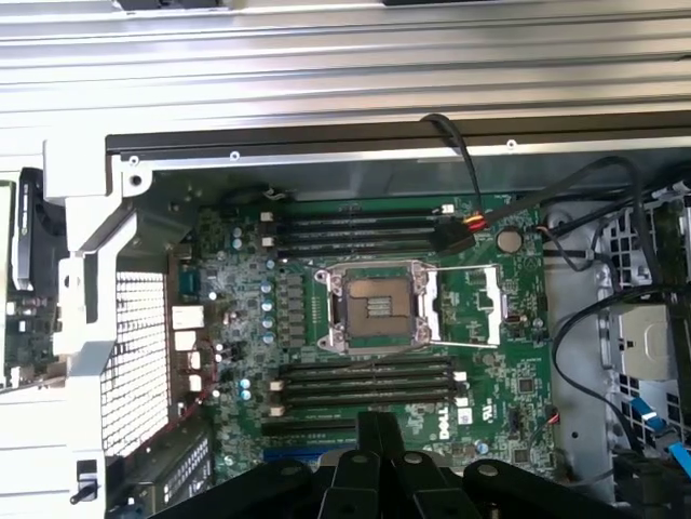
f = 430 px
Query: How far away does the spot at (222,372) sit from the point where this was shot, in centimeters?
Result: Approximately 35.5 cm
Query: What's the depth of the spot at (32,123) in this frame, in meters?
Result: Approximately 0.380 m
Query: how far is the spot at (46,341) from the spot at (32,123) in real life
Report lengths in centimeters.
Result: Approximately 20.1 cm
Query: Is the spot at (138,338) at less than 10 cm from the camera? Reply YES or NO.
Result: NO
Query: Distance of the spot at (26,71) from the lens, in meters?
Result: Approximately 0.383 m
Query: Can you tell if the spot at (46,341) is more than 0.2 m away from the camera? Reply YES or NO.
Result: YES
